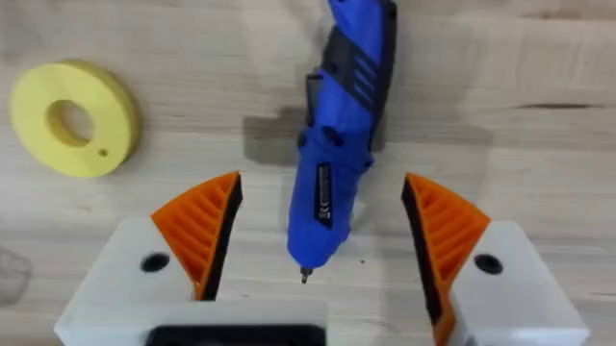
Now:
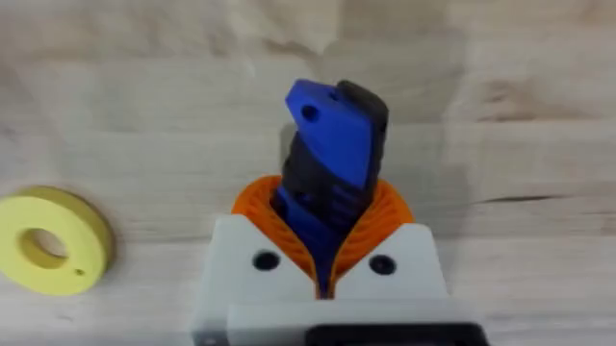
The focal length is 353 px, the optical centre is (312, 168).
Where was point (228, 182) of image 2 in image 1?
[261, 67]
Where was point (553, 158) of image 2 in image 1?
[595, 63]
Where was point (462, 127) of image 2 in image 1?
[505, 21]
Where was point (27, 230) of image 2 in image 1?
[58, 102]
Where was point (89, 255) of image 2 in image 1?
[115, 134]
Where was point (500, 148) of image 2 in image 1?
[541, 48]
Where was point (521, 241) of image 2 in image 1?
[550, 156]
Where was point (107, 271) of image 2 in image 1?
[131, 156]
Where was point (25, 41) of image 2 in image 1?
out of view
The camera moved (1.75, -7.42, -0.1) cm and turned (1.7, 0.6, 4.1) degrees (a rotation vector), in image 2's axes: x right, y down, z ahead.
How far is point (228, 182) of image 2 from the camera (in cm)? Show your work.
In image 1: (261, 67)
Lens distortion: small
Without the rotation = (261, 67) rotated by (-1.7, -0.6, -4.1) degrees = (251, 82)
Disparity in y = 82 - 182 = -100 px
Pixels from centre = 82 - 168 = -86 px
Depth = (focal length * move down - pixels from centre * move ahead) / disparity = (353 * (-7.42) - (-86) * (-0.1)) / (-100) = (-2619.26 - 8.6) / (-100) = -2627.86 / (-100) = 26.3 cm
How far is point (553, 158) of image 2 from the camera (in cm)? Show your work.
In image 1: (595, 63)
Lens distortion: small
Without the rotation = (595, 63) rotated by (-1.7, -0.6, -4.1) degrees = (579, 56)
Disparity in y = 56 - 158 = -102 px
Pixels from centre = 56 - 168 = -112 px
Depth = (focal length * move down - pixels from centre * move ahead) / disparity = (353 * (-7.42) - (-112) * (-0.1)) / (-102) = (-2619.26 - 11.2) / (-102) = -2630.46 / (-102) = 25.8 cm
